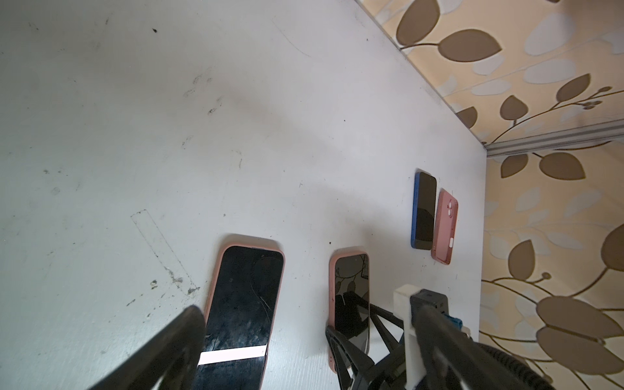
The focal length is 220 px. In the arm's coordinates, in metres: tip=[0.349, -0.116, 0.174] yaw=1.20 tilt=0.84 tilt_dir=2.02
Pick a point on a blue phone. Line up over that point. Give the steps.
Blue phone: pixel (425, 184)
Where the gripper would land: (214, 264)
Error right in the picture ≈ 0.405 m
Error up in the picture ≈ 0.108 m
Picture right, in the arm's axes = (cos(yaw), sin(yaw)) = (cos(1.20), sin(1.20)) = (0.362, 0.932)
Picture up, in the arm's axes = (-sin(yaw), cos(yaw)) = (-0.932, 0.362)
Move = error right * picture right + error up * picture up = 0.405 * (0.362, 0.932) + 0.108 * (-0.932, 0.362) = (0.046, 0.417) m
New position = tip + move = (0.349, -0.116) + (0.046, 0.417) = (0.395, 0.301) m
Distance to move = sqrt(0.046^2 + 0.417^2) = 0.420 m
Already lined up (within 0.02 m)? 0.420 >= 0.02, so no
